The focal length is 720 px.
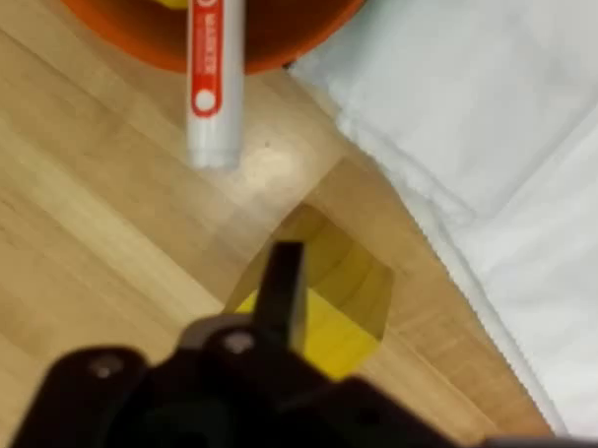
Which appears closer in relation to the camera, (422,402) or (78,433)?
(78,433)

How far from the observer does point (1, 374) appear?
0.403 m

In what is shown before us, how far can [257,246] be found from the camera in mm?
325

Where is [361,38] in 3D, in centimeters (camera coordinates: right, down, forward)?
(2.3, -6.7, 25.9)

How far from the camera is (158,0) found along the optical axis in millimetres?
230

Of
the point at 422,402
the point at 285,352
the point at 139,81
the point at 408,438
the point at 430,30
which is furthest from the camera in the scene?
the point at 422,402

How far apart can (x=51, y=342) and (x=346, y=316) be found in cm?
18.1

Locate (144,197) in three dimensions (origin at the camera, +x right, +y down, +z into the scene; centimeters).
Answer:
(-6.7, -1.2, 32.7)

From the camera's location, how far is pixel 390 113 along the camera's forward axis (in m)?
0.267

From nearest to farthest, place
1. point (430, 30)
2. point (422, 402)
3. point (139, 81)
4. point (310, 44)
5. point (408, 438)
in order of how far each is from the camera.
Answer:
point (408, 438)
point (310, 44)
point (430, 30)
point (139, 81)
point (422, 402)

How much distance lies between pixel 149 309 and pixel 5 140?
0.100 m

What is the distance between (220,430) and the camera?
116 millimetres

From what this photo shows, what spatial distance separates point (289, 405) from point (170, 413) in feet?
0.083

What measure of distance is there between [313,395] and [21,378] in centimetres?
34.4

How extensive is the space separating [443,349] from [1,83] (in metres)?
0.224

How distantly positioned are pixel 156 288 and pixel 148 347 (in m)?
0.036

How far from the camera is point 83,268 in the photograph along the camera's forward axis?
355 millimetres

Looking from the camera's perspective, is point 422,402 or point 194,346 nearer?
point 194,346

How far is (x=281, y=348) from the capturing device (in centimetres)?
11.5

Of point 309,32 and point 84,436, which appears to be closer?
point 84,436

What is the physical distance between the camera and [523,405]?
1.093 feet

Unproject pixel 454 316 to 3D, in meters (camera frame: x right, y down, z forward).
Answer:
(0.070, 0.041, 0.319)

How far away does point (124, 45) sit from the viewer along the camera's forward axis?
22.5cm
